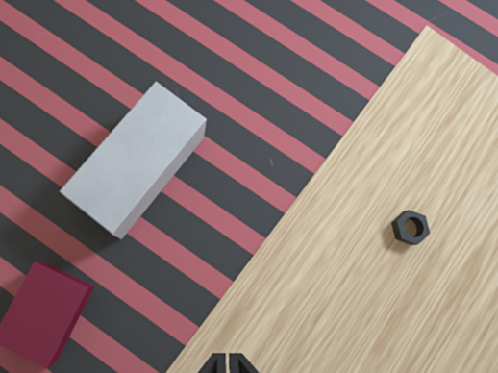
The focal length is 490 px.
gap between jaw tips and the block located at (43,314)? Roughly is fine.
about 5 in
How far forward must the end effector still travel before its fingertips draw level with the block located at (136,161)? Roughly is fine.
about 4 in
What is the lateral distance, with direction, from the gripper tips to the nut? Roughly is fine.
right: 4 in
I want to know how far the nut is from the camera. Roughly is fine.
about 10 in
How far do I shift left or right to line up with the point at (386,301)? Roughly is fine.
right: 3 in
